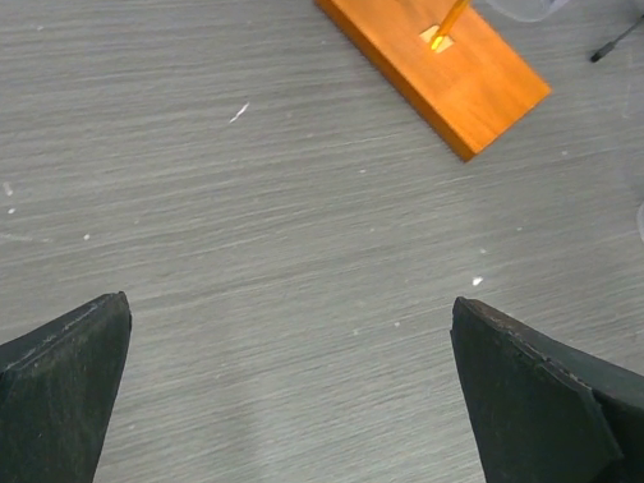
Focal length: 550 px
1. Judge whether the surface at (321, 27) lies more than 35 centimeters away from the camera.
yes
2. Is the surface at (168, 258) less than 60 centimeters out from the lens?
yes
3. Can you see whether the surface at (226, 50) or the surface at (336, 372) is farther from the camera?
surface at (226, 50)
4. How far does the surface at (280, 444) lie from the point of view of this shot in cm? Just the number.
38.0
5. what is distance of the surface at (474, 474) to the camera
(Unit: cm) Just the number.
40.8
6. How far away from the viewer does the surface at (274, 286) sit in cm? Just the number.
41.6
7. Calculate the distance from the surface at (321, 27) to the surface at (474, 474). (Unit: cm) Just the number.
40.0
